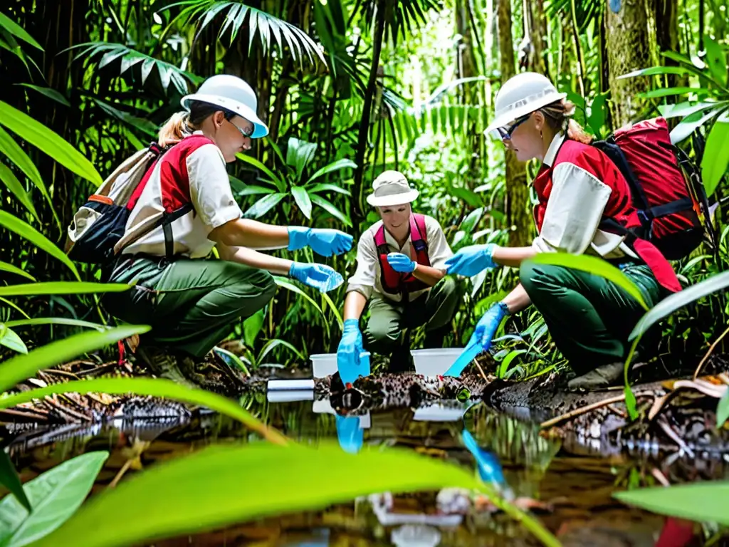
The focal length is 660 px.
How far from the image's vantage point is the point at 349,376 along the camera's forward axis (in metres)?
2.12

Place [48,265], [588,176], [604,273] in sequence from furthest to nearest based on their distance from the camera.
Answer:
[48,265]
[588,176]
[604,273]

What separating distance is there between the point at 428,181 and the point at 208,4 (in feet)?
7.37

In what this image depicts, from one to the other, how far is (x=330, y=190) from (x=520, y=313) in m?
1.12

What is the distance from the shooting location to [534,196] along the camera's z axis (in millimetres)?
2412

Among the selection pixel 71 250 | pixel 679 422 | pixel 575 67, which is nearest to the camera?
pixel 679 422

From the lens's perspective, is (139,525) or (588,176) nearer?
(139,525)

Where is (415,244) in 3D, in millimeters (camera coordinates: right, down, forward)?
(192, -109, 2484)

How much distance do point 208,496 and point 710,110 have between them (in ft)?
5.18

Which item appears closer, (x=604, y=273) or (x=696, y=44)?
(x=604, y=273)

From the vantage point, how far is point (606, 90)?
7.73ft

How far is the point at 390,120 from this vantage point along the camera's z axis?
3432 mm

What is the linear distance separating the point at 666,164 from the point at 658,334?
1.34 feet

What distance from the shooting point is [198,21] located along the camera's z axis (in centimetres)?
283

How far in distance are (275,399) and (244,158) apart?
1.10 metres

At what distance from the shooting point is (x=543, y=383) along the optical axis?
5.70ft

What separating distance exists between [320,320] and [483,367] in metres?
0.91

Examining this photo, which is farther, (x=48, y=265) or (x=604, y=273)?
(x=48, y=265)

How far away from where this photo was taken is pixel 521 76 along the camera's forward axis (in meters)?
1.76

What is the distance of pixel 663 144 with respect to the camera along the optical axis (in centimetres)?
158

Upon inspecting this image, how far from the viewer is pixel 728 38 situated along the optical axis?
12.9 ft

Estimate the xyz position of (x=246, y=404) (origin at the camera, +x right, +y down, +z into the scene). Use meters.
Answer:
(-0.30, 0.34, 1.70)

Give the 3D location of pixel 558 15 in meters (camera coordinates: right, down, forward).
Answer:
(1.06, -1.40, 3.58)
